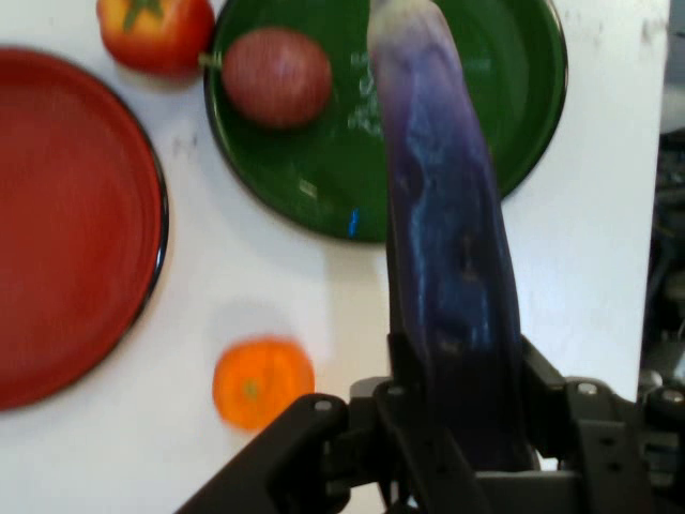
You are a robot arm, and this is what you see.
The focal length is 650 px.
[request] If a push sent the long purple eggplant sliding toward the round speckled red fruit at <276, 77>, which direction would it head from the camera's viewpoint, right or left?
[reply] left
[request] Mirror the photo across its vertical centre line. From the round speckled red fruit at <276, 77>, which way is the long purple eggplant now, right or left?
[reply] left
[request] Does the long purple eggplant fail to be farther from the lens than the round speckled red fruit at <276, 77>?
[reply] yes
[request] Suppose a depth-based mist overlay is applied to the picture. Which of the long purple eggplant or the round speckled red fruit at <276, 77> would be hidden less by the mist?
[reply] the long purple eggplant
